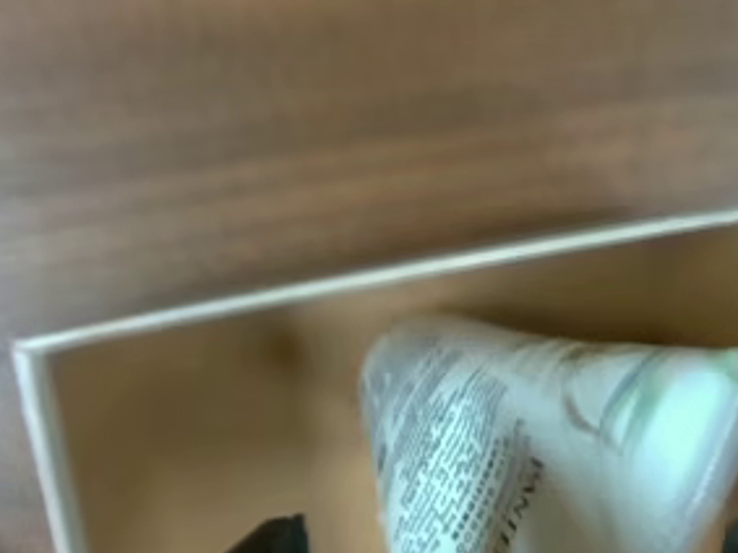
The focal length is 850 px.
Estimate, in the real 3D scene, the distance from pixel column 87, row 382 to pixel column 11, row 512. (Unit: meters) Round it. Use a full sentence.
Pixel column 87, row 382 and pixel column 11, row 512 sit about 0.05 meters from each other.
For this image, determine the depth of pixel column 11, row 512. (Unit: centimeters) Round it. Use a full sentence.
Looking through the camera, pixel column 11, row 512 is about 31 centimeters away.
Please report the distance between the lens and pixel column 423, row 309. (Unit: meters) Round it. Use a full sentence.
Pixel column 423, row 309 sits 0.30 meters from the camera.
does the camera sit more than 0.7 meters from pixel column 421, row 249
No
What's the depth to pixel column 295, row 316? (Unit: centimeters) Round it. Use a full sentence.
In this image, the depth of pixel column 295, row 316 is roughly 30 centimeters.
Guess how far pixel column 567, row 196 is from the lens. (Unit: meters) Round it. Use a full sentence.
In this image, the depth of pixel column 567, row 196 is roughly 0.30 meters.
